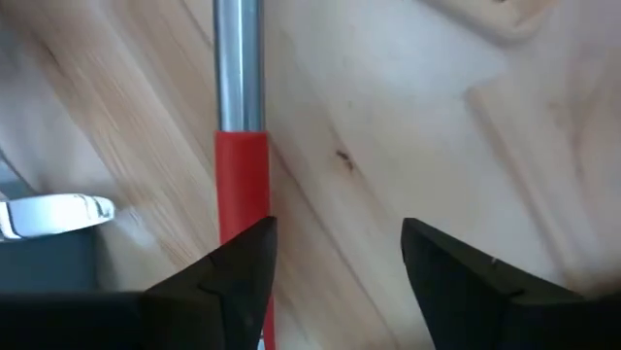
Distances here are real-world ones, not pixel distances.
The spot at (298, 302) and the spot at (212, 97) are 4.1 inches apart.
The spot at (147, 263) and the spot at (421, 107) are 6.0 inches apart.
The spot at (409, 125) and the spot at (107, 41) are 5.5 inches apart.
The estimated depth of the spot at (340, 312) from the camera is 6.0 inches.
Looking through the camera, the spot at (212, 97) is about 5.5 inches away.
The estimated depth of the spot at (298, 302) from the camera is 6.1 inches.
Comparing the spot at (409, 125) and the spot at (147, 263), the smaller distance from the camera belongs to the spot at (409, 125).
